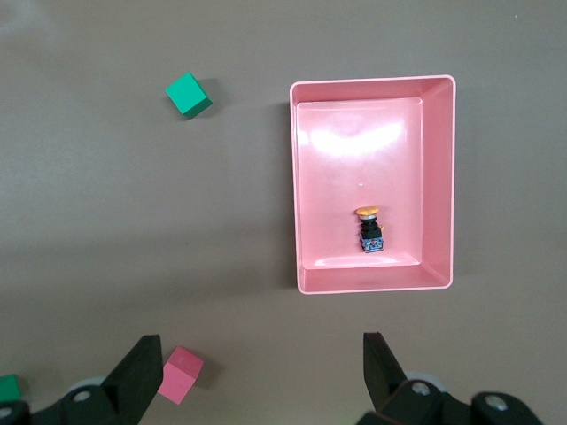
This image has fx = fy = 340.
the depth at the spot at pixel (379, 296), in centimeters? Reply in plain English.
About 63.6 centimeters from the camera.
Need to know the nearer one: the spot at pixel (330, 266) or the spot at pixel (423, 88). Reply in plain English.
The spot at pixel (423, 88) is nearer.
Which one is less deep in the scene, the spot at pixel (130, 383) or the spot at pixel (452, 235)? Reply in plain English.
The spot at pixel (130, 383) is closest.
